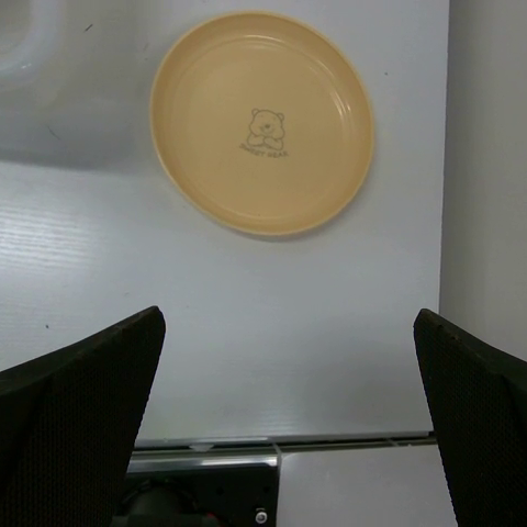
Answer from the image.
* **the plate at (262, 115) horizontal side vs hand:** left
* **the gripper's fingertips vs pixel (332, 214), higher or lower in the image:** lower
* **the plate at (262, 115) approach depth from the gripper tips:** 27.1 cm
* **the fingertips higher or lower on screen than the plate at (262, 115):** lower
